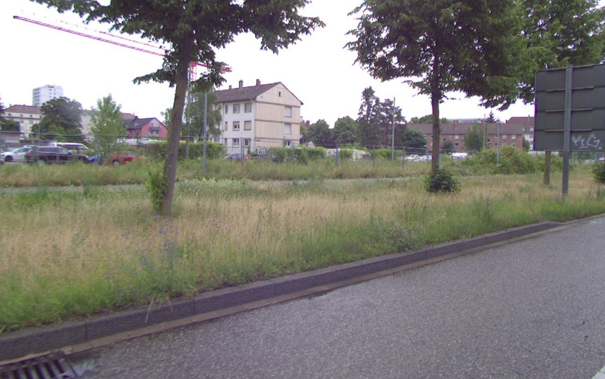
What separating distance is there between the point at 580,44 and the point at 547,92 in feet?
19.9

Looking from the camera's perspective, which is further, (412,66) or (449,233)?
(412,66)

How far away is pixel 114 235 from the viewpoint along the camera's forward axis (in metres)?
6.74

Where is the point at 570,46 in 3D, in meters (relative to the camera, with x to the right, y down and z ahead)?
(13.60, -6.96, 23.31)

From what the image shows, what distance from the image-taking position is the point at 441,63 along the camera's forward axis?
15680 millimetres

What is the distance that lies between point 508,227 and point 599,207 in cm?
618

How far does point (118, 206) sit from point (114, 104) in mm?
28194

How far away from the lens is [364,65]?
14510 mm

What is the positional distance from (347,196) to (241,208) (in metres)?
4.62

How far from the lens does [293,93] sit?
252ft

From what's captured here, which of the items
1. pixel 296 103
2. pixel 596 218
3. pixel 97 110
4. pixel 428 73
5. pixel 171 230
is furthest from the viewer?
pixel 296 103

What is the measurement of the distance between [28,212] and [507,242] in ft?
30.1

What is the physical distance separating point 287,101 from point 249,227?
230 ft

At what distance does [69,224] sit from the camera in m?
7.61

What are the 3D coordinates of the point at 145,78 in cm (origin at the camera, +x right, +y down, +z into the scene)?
(-371, -251, 1054)

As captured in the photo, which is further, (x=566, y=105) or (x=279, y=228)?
(x=566, y=105)

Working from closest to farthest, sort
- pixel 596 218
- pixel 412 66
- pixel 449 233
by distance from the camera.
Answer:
1. pixel 449 233
2. pixel 596 218
3. pixel 412 66

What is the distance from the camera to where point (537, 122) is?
17943 millimetres

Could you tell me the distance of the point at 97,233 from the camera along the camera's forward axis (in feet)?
22.0

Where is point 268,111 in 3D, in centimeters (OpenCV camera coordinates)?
(-551, -1205, 7295)

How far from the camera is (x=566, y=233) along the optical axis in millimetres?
9674

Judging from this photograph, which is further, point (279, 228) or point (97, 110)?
point (97, 110)

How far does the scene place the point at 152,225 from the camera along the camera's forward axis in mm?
7345
